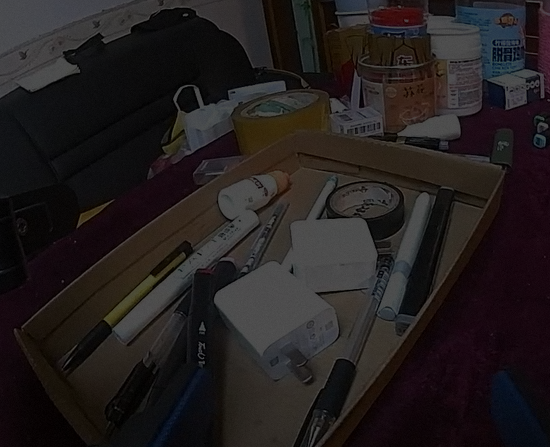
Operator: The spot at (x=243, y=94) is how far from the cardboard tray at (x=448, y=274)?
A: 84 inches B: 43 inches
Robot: B: 43 inches
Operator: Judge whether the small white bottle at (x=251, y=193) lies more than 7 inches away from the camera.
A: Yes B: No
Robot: A: Yes
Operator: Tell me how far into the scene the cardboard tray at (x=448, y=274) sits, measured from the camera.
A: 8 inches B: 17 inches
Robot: A: 8 inches
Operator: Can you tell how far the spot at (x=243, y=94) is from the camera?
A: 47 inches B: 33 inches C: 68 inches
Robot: A: 47 inches
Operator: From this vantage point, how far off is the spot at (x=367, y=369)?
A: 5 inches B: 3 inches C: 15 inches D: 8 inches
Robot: D: 8 inches
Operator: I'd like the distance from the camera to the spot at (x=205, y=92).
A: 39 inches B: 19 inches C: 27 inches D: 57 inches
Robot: D: 57 inches
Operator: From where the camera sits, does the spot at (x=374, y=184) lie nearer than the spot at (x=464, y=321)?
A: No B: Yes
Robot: A: No
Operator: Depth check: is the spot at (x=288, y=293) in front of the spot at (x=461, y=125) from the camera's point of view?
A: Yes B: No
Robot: A: Yes
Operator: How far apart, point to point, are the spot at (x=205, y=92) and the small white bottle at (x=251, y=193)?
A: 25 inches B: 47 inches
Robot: B: 47 inches
